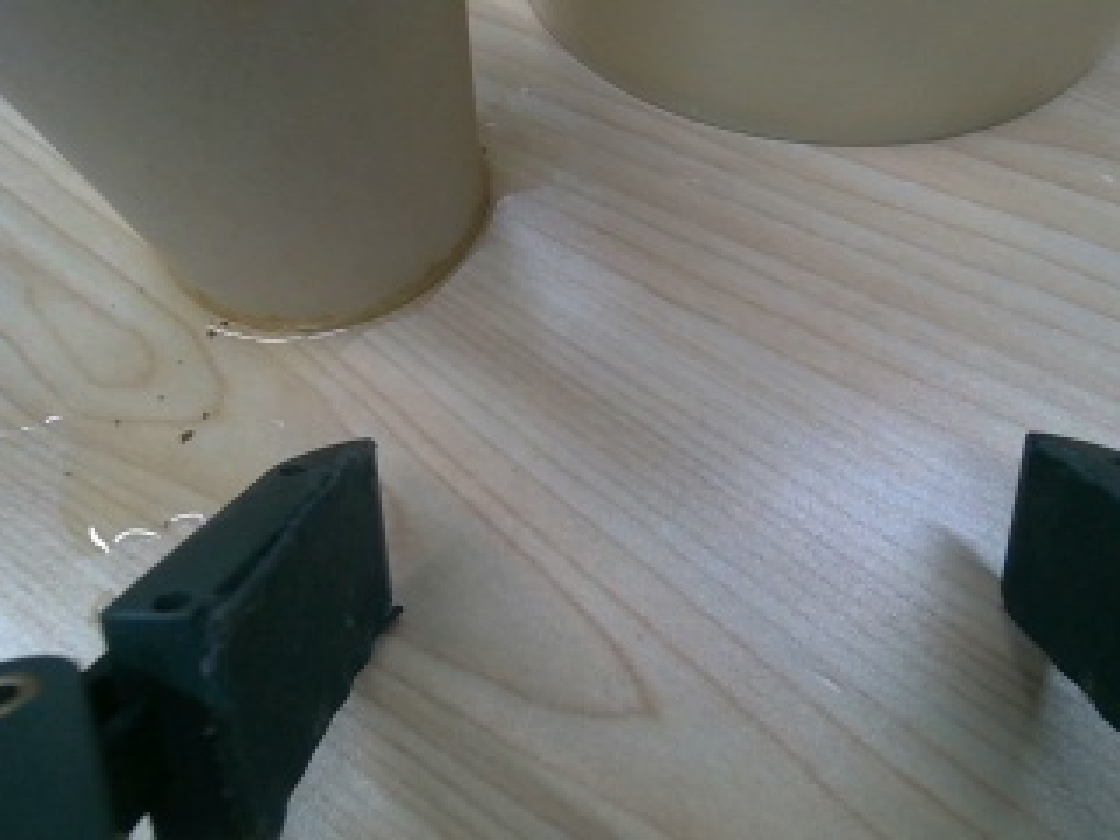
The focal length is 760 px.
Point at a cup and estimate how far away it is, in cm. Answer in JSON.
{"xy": [827, 71], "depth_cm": 12.8}
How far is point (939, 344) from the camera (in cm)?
12.1
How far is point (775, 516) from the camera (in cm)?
10.7
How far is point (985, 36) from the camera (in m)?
0.124
